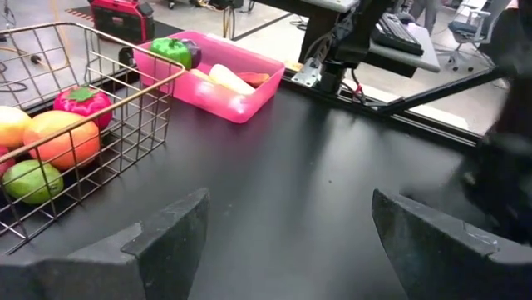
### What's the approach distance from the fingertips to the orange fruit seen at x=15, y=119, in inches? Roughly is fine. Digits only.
8

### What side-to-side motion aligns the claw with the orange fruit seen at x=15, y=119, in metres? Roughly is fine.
left: 0.31

